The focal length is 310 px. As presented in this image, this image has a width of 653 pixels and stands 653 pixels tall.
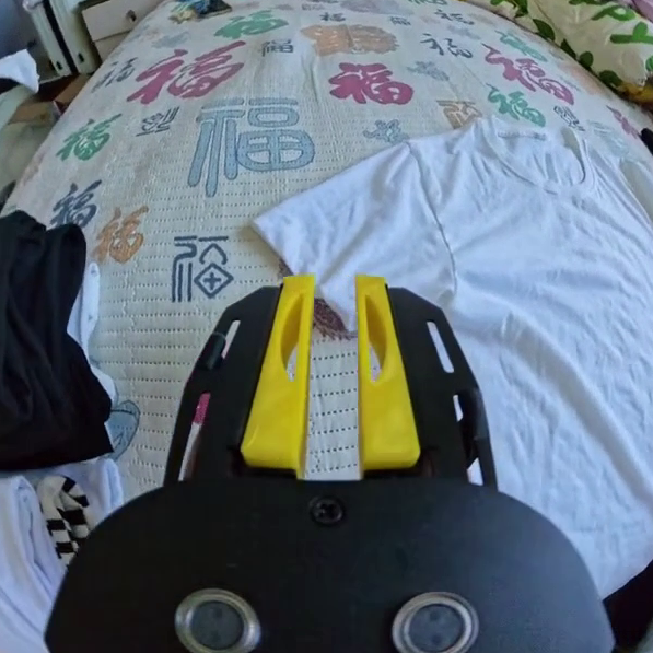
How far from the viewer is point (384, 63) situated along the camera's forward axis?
44.3 centimetres

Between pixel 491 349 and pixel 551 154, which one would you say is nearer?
pixel 491 349

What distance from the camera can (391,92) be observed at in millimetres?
413

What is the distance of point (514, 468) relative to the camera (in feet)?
0.842

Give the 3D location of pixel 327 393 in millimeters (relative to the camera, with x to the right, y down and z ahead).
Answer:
(1, 61, 278)

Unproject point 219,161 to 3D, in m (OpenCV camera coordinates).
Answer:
(-0.142, -0.208, 0.345)

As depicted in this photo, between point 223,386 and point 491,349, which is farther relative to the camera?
point 491,349

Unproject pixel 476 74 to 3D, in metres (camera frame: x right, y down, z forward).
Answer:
(0.319, -0.514, 0.450)

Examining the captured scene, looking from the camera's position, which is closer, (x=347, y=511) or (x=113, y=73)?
(x=347, y=511)

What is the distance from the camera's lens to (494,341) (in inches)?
11.51

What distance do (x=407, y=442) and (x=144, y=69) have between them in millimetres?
805

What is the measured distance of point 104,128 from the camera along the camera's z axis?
0.384 metres

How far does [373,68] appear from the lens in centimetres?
43.7

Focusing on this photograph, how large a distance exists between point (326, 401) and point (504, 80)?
727 millimetres

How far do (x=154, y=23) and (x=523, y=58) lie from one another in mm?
1109

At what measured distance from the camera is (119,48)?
50.0cm

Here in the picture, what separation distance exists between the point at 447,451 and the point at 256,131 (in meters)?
0.440

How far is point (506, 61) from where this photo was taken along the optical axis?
491 mm

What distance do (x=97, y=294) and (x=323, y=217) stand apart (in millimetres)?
272

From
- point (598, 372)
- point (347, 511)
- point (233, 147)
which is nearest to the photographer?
point (347, 511)

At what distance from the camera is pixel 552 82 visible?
480 millimetres

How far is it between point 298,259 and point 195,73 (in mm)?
489

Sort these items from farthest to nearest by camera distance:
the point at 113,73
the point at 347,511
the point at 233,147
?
the point at 113,73, the point at 233,147, the point at 347,511
